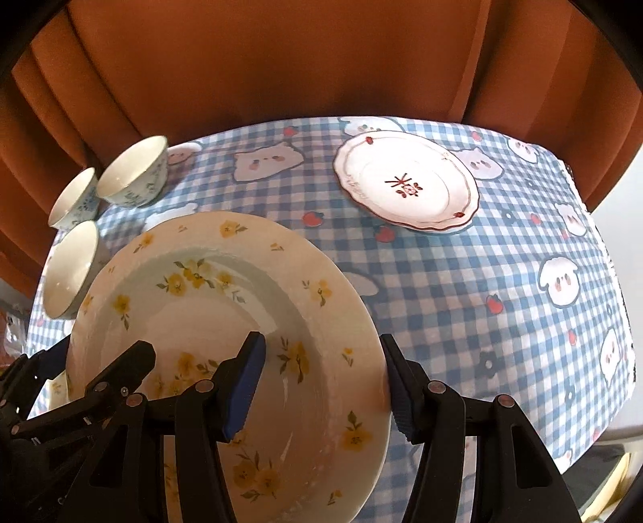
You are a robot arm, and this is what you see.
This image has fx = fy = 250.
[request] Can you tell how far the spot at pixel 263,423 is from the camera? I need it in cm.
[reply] 11.4
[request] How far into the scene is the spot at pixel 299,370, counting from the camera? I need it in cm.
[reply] 11.0
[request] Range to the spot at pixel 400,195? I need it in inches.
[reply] 10.7
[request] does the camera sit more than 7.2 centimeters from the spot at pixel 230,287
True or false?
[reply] True
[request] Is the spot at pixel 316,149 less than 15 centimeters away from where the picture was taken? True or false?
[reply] False
